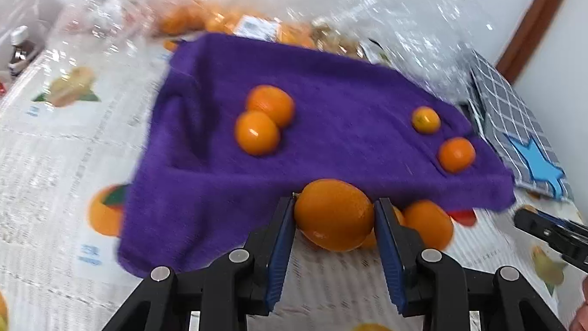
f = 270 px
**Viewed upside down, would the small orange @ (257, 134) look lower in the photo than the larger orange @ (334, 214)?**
yes

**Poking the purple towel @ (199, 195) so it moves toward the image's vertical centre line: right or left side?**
left

